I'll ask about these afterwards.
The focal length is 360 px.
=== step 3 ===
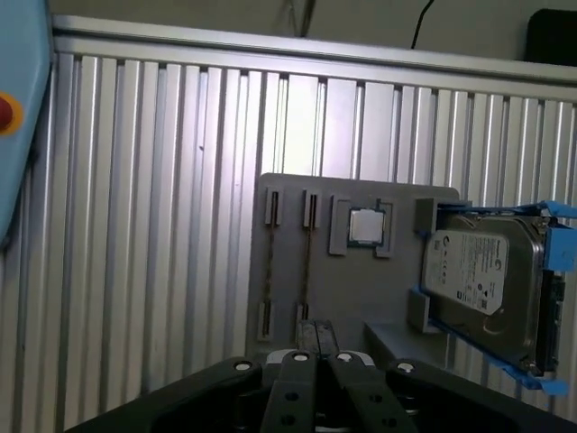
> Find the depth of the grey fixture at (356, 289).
35.8 centimetres
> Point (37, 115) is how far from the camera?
31.6 centimetres
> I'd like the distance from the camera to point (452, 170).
37.1 centimetres
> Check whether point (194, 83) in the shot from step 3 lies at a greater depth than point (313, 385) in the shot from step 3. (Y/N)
Y
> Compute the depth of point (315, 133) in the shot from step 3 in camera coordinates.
35.8 centimetres
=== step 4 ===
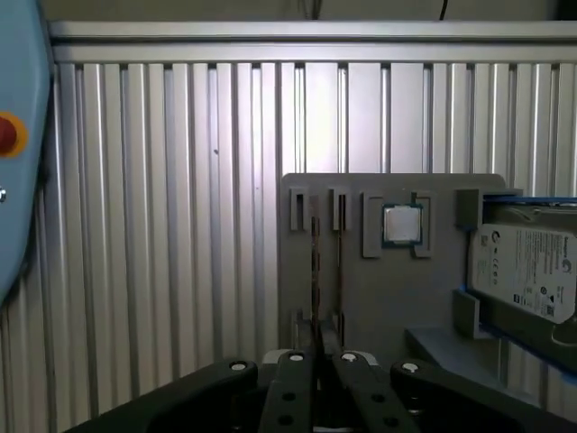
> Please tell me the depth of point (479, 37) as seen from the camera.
32.0 centimetres
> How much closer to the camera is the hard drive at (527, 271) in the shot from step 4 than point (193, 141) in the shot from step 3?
10.2 centimetres
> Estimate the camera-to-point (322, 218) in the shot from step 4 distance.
32.0 centimetres
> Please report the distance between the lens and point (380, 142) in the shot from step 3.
36.3 centimetres
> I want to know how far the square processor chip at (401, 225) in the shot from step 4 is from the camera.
31.2 centimetres
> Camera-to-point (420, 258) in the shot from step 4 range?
32.6 centimetres
